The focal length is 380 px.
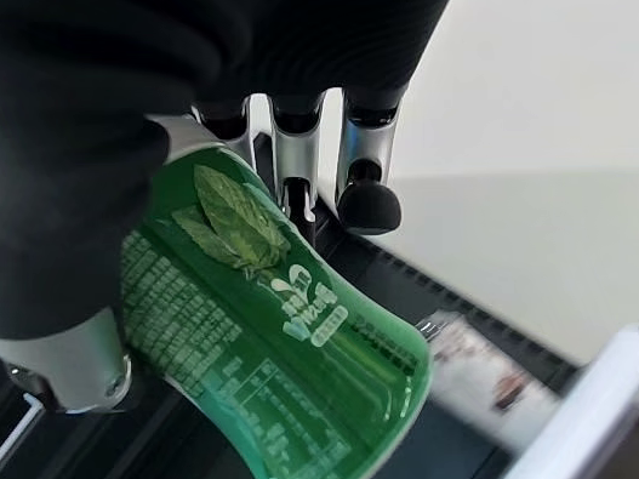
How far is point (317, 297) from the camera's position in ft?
0.301

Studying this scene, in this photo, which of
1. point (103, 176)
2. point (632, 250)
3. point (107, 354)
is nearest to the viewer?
point (103, 176)

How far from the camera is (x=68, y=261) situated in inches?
2.33

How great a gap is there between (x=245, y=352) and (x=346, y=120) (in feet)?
0.268

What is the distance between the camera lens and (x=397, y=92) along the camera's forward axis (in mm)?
106

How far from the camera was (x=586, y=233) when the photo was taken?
1.338 feet

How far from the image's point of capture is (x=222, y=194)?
0.296 feet

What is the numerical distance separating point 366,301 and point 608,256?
15.58 inches

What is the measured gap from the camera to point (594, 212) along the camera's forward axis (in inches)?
16.11

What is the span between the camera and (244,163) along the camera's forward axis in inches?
4.02

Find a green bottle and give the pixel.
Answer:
(273, 358)

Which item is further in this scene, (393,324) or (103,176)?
(393,324)

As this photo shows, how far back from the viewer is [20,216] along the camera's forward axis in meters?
0.051

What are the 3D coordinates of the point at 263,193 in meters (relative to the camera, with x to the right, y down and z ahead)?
(-0.015, -0.012, 0.100)

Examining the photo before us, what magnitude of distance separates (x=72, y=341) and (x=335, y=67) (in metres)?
0.073

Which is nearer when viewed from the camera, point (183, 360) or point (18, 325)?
point (18, 325)

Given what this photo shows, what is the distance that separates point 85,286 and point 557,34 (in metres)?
0.575

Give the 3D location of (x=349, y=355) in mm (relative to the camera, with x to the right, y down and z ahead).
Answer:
(7, 27, 90)
